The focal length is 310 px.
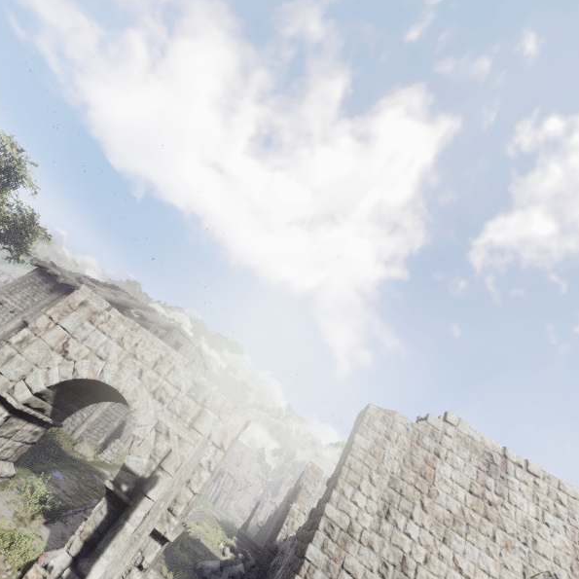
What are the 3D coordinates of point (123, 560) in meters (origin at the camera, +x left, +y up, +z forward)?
(3.23, -5.25, 5.89)

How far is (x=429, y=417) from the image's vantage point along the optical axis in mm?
10893

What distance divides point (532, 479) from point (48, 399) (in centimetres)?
1559

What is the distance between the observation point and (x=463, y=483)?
9.84 m

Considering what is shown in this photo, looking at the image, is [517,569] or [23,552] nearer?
[23,552]

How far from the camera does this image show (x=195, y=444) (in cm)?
725

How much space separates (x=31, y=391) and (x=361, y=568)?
1046 centimetres

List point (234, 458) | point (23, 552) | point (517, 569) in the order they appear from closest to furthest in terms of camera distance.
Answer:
1. point (23, 552)
2. point (517, 569)
3. point (234, 458)

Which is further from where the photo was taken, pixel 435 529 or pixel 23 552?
pixel 435 529

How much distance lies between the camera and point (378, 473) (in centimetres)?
943

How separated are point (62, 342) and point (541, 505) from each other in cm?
1590

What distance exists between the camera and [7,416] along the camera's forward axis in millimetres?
8551

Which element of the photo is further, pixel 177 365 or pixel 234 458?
pixel 234 458

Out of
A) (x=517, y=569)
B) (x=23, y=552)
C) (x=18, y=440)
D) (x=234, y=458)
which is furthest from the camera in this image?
(x=234, y=458)

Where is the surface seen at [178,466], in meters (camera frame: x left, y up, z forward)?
(2.53, -4.03, 6.95)

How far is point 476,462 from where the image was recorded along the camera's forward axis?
10.3 meters

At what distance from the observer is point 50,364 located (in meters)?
9.41

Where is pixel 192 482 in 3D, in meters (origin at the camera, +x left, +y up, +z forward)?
(2.71, -5.35, 8.49)

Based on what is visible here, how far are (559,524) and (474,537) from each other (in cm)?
278

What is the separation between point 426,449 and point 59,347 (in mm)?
12322

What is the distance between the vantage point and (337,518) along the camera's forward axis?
8625 millimetres

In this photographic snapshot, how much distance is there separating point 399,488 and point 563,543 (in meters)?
4.84

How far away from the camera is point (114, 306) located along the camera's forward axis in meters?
26.2
